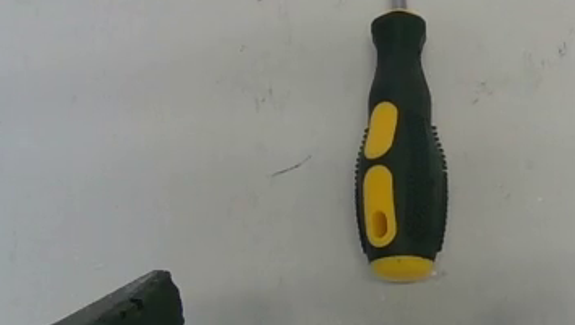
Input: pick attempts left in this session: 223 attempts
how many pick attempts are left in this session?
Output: there are 223 attempts left.
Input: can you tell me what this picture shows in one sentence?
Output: a screwdriver with a dark green and yellow handle lies on a pale, scuffed surface, with a dark gripper finger poking in at the bottom left.
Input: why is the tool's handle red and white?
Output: it's dark green and yellow, actually
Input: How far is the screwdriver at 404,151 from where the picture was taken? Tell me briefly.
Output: Depth: 0.192 m.
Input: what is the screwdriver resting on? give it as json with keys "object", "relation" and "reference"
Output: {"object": "screwdriver", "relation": "on", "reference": "pale surface"}
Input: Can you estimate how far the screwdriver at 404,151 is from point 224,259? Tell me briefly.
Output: About 0.064 m apart.
